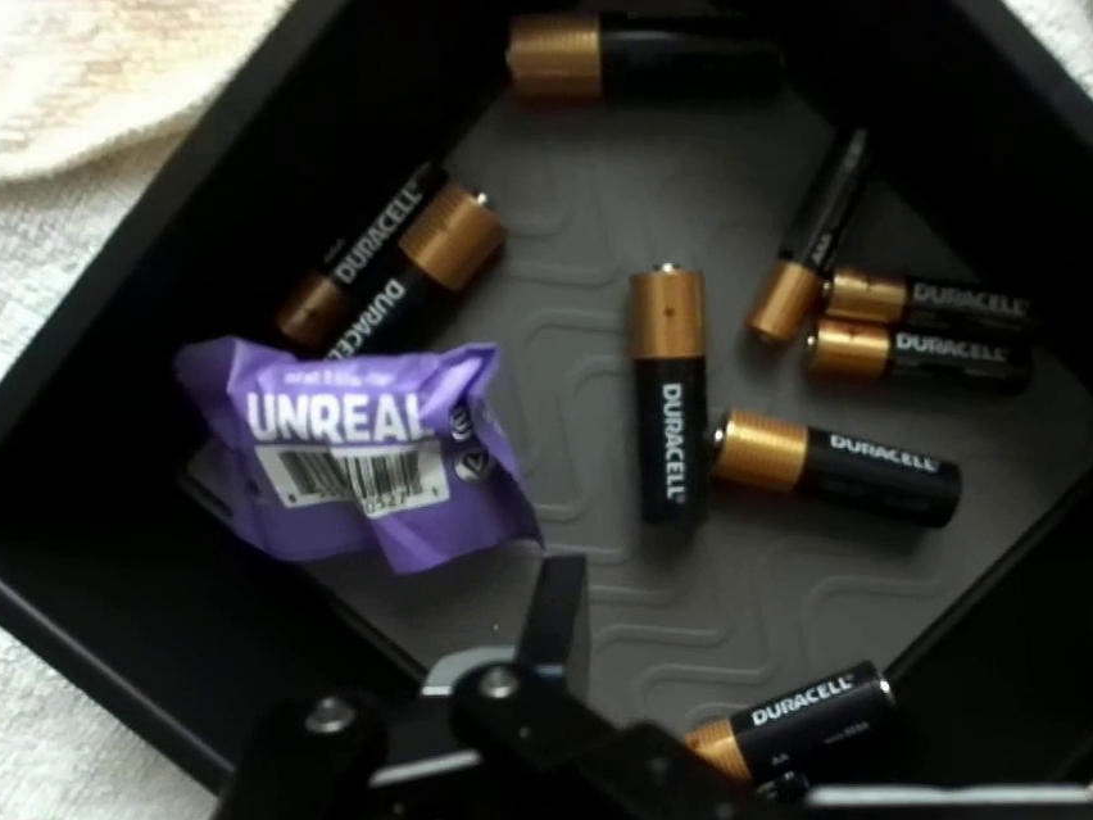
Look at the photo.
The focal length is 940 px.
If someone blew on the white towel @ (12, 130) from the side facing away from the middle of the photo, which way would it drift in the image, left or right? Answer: Right
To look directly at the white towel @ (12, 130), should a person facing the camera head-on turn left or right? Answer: Right
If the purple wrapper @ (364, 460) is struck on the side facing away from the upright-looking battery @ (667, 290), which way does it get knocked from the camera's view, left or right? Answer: Right
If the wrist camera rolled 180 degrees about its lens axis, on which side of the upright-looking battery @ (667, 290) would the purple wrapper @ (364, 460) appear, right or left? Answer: Right
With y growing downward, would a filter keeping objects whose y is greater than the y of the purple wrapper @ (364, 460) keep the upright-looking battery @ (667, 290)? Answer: No
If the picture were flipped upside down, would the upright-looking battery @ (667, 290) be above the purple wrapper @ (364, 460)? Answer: No
